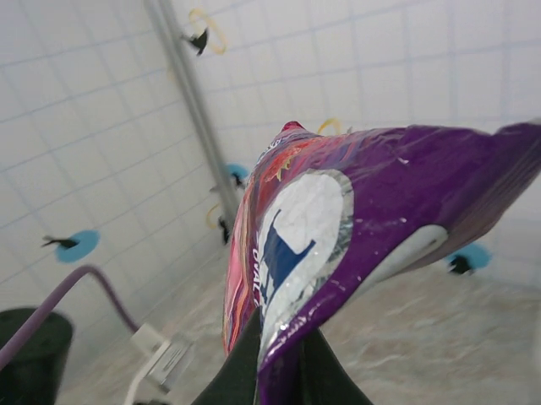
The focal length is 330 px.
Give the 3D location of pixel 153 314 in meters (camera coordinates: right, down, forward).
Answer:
(-0.258, 0.239, 0.707)

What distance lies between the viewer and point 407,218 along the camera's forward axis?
63 millimetres

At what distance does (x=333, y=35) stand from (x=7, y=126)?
21.88 inches

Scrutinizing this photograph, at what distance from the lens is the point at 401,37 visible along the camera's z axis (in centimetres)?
47.2

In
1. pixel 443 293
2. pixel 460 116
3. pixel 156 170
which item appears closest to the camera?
pixel 460 116

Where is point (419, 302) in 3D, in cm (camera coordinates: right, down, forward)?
(24.7, 16.9, 55.6)

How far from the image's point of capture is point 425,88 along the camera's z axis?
488 millimetres

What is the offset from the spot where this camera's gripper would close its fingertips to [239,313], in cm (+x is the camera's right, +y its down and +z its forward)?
(-1.5, 0.8, 3.2)

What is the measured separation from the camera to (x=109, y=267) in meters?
0.699

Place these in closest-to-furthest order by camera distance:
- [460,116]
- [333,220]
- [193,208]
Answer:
[333,220]
[460,116]
[193,208]

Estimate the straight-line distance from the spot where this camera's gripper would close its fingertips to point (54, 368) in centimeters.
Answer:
20.3

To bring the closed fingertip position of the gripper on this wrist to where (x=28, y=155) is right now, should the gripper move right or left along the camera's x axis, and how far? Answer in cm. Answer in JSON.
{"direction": "left", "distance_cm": 42.8}

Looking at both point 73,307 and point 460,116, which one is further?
point 73,307

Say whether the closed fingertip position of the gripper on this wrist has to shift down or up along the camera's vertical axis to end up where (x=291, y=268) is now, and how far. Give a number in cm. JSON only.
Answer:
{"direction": "up", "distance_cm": 2.0}

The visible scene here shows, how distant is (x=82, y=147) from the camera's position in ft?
2.071

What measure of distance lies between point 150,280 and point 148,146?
313mm

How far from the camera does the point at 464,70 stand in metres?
0.446

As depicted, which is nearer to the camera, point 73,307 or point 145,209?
point 73,307

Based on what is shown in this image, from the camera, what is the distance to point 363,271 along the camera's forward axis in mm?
63

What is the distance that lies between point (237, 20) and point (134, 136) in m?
0.318

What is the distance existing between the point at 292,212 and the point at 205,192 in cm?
81.3

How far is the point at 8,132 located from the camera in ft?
1.783

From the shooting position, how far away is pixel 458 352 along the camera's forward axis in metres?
0.464

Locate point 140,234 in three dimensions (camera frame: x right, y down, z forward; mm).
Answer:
(-301, 71, 747)

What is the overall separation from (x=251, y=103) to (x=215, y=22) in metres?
0.171

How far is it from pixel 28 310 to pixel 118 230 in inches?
19.34

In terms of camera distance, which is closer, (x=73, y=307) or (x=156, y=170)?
(x=73, y=307)
